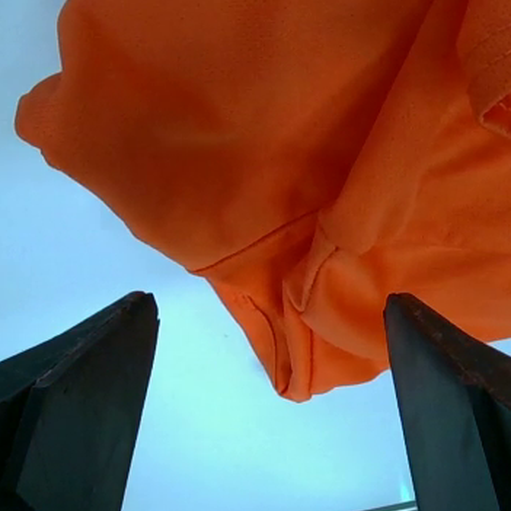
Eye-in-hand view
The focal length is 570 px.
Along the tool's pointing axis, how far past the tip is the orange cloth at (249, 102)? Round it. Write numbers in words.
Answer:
six centimetres
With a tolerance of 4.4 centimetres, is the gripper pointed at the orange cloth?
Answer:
yes
